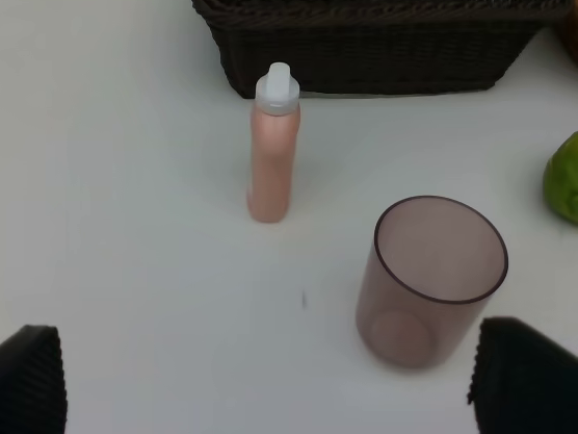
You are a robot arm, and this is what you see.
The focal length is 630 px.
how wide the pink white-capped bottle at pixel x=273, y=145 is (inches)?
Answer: 1.2 inches.
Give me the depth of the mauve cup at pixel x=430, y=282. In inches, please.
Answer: 15.8 inches.
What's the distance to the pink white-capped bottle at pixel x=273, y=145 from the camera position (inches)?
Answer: 16.1 inches.
